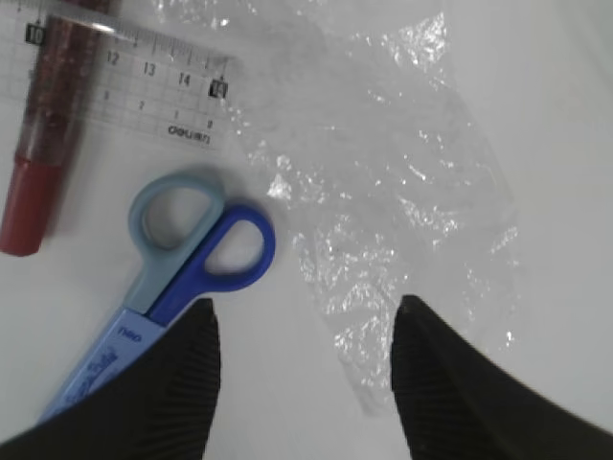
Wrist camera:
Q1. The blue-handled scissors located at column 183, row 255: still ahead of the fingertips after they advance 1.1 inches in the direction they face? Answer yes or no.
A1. yes

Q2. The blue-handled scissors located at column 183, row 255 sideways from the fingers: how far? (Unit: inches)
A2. 1.6 inches left

